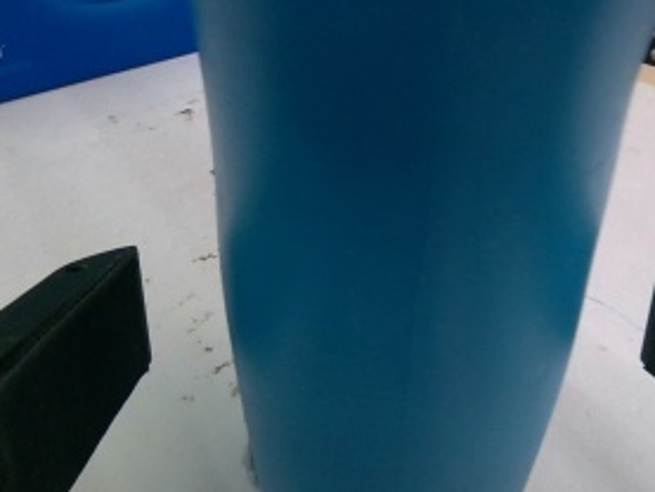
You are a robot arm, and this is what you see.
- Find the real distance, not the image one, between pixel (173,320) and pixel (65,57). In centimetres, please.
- 23.2cm
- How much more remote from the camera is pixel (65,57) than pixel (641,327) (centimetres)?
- 15.3cm
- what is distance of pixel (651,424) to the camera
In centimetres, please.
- 14.5cm
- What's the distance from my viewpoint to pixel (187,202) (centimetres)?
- 23.5cm
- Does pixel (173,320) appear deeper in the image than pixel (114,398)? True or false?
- True
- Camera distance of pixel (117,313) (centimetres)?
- 8.2cm
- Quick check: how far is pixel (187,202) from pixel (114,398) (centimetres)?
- 16.2cm
